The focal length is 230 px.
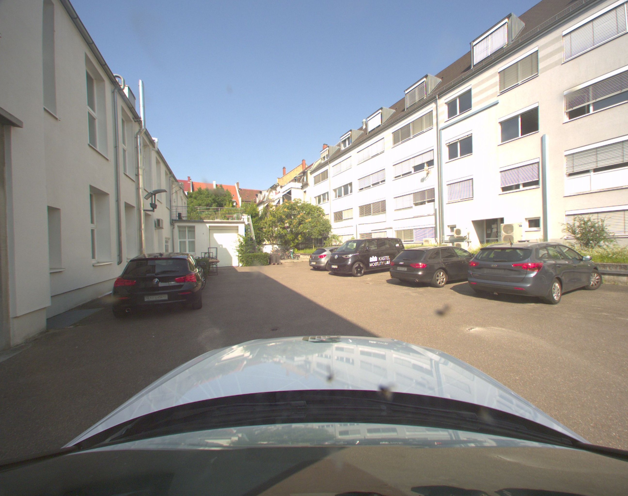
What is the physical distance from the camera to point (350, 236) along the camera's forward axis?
28.4 metres

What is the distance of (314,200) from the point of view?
3603 centimetres

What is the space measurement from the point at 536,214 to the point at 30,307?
19660mm

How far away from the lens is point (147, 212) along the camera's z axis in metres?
11.6

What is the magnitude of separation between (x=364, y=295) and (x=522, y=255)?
13.2 feet

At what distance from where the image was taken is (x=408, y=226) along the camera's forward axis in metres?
20.8

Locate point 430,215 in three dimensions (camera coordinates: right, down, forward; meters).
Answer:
(9.02, -2.45, 18.96)

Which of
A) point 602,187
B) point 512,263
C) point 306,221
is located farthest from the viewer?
point 306,221

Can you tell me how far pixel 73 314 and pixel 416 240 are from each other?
67.7 feet

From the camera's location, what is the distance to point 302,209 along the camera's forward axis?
31360 millimetres

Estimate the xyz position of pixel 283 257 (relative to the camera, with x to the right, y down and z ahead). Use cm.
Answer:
(-370, 116, 2509)

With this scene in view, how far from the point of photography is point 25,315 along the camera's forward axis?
12.5 ft

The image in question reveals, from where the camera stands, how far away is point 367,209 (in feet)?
91.1

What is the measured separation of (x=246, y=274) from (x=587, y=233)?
1503 centimetres

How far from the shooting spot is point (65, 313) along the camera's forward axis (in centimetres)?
577

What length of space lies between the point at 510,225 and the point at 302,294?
44.9 ft

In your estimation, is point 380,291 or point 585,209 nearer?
point 380,291

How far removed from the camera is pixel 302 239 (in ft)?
97.3

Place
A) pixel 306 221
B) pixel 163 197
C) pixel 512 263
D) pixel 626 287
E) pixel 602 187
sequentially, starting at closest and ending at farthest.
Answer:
pixel 512 263
pixel 626 287
pixel 602 187
pixel 163 197
pixel 306 221

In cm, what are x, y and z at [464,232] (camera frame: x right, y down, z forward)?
(1010, -97, 1624)

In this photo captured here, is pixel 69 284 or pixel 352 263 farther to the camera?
pixel 352 263

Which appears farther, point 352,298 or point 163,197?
point 163,197

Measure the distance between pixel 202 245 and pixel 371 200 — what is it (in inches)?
666
